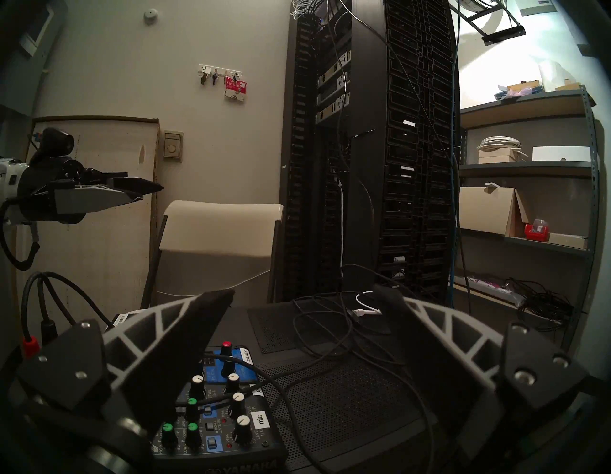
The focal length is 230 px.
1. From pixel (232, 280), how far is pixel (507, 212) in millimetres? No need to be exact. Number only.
1445
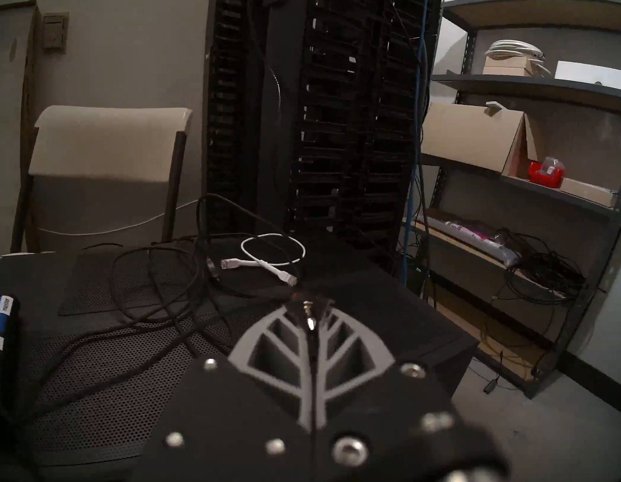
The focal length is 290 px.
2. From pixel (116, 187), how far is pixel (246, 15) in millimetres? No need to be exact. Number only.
774
